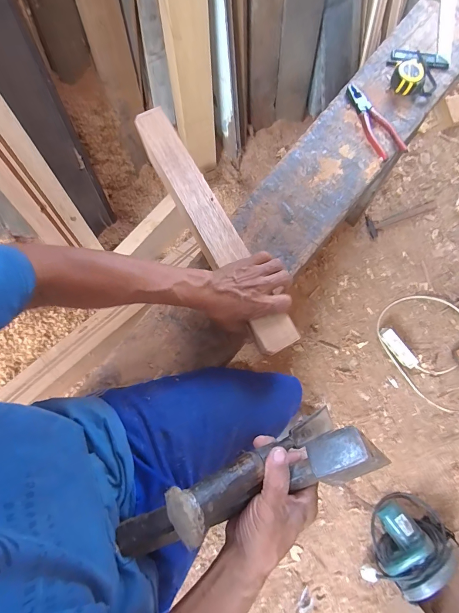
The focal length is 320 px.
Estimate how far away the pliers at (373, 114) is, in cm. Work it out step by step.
Edge pixels: (355, 85), (400, 151)
True span across the view ≈ 17.4 cm
Span in pixels = √((400 − 355)² + (151 − 85)²) = 80 px
Depth = focal length × true span / span in pixels = 320 × 17.4 / 80 = 69.6 cm
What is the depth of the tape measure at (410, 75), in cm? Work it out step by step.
Edge pixels: (408, 59), (408, 95)
True span across the view ≈ 7.7 cm
Span in pixels = 95 − 59 = 36 px
Depth = focal length × true span / span in pixels = 320 × 7.7 / 36 = 68.4 cm
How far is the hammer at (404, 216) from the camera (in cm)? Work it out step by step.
Edge pixels: (365, 221), (436, 206)
True span across the view ≈ 29.1 cm
Span in pixels = √((436 − 365)² + (221 − 206)²) = 73 px
Depth = focal length × true span / span in pixels = 320 × 29.1 / 73 = 127.6 cm
